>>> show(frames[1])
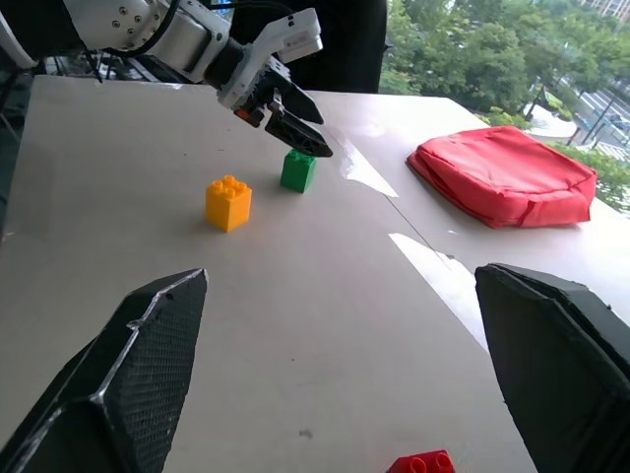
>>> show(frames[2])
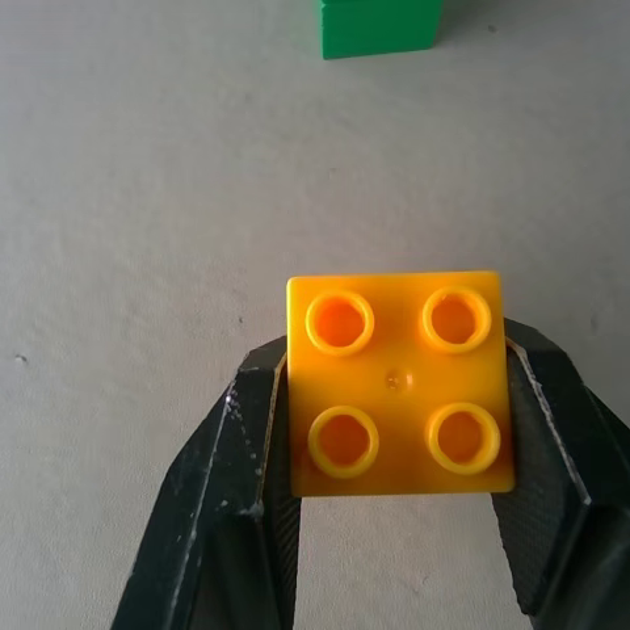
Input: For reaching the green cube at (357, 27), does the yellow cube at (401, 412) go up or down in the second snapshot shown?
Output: Up.
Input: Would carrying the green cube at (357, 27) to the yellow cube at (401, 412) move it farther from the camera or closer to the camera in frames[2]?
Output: Closer.
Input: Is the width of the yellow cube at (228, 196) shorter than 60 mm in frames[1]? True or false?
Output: True.
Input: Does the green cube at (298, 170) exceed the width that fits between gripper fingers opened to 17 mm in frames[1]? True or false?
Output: True.
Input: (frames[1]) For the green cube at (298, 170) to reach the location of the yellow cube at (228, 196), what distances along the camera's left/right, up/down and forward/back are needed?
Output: Left by 61 mm; down by 38 mm; back by 84 mm.
